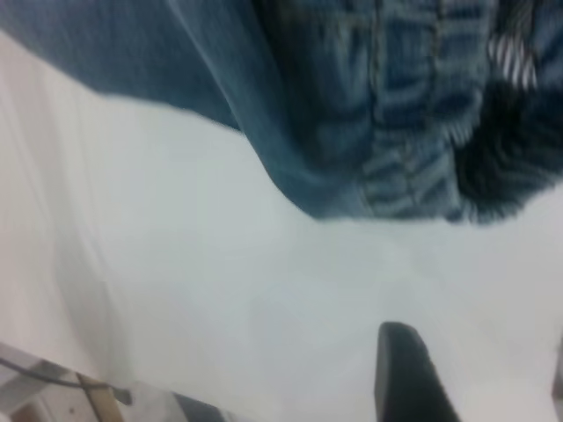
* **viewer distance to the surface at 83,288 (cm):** 52
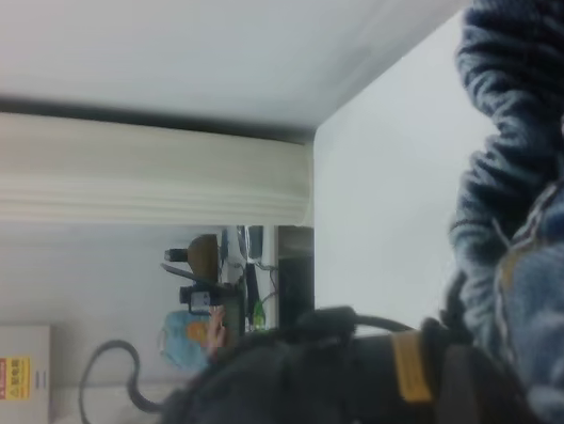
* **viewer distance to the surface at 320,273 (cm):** 95
